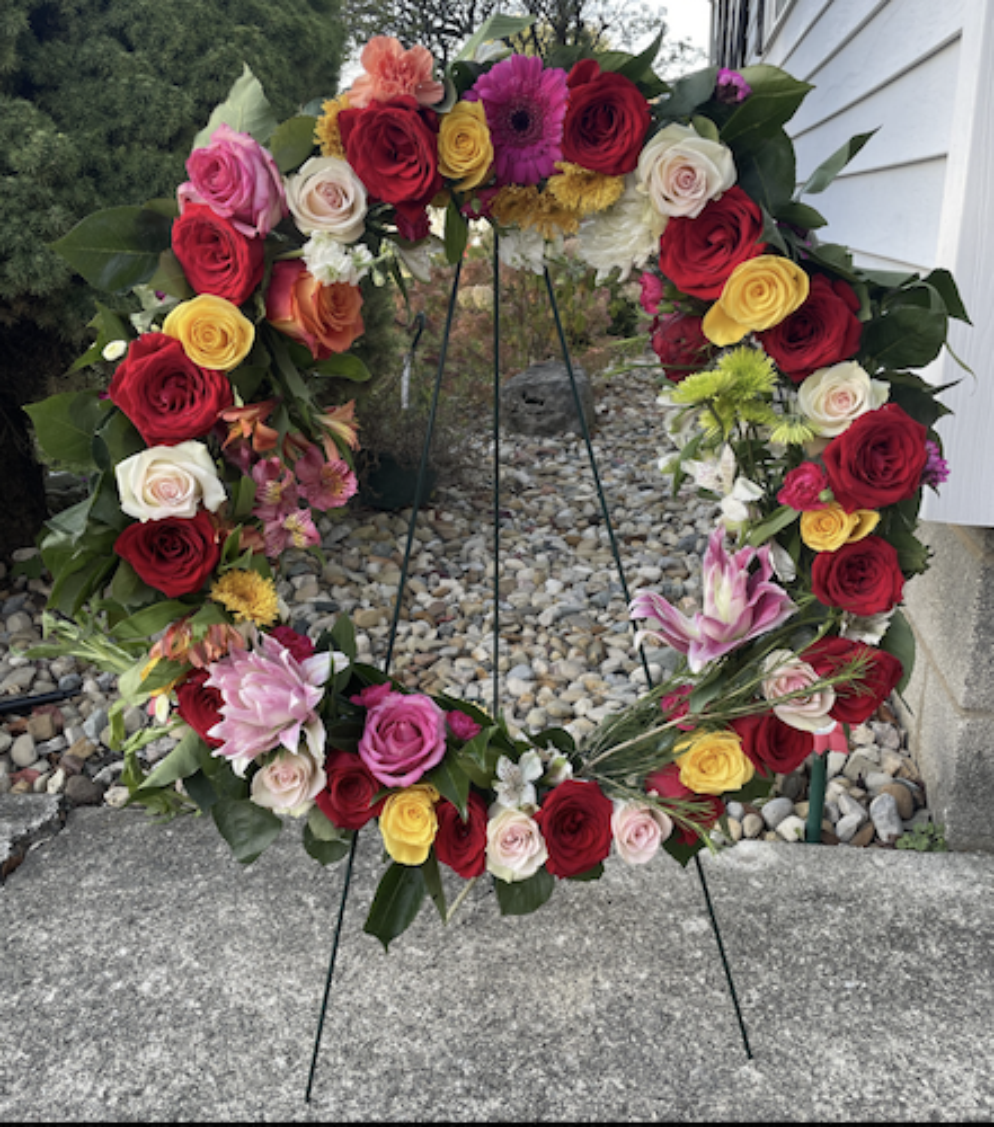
Query: What's the depth of the red rose near <393, 152> in this frame?
a: 1498 millimetres
b: 450 millimetres
c: 1004 millimetres
d: 672 millimetres
Result: c
Query: What's the depth of the pink gerbera daisy near <524, 118> in this frame?
a: 2004 millimetres
b: 1029 millimetres
c: 3903 millimetres
Result: b
Query: Guess how far the green leaf near <116, 246> is from the lens.
a: 3095 millimetres
b: 5409 millimetres
c: 1771 millimetres
d: 1013 millimetres
Result: d
Query: How far back from the lens is the circular floral wreath near <287, 456>?
a: 2524 millimetres
b: 1646 millimetres
c: 699 millimetres
d: 1073 millimetres
Result: d
Query: So how far is the circular floral wreath near <287, 456> from the pink gerbera daisy near <524, 118>?
a: 518 millimetres
b: 283 millimetres
Result: b
Query: So how far away from us is the spot at pixel <803, 693> in this picture?
a: 1576 millimetres
b: 1029 millimetres
Result: b
